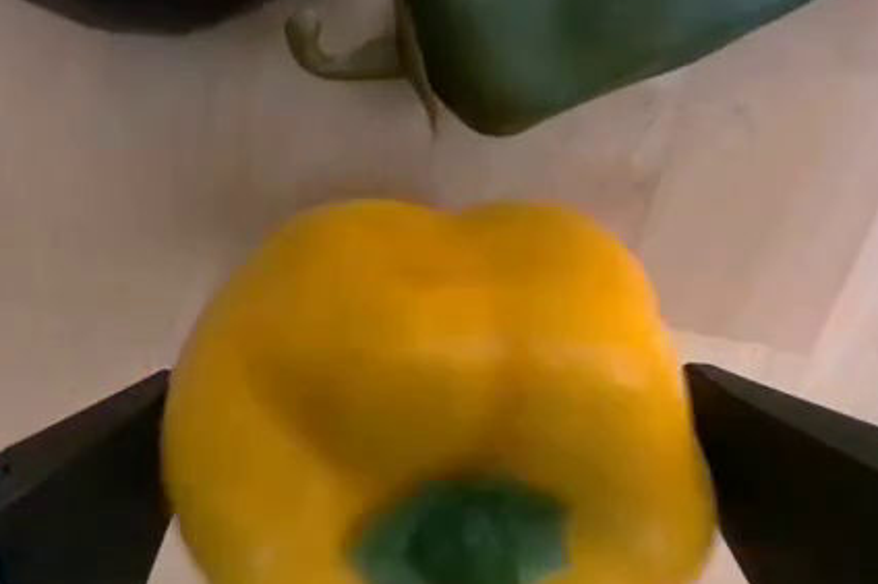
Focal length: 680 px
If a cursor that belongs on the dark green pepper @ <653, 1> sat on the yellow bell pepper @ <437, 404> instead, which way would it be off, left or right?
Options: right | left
left
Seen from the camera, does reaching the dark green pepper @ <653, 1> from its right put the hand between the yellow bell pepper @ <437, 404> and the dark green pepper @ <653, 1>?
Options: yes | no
no
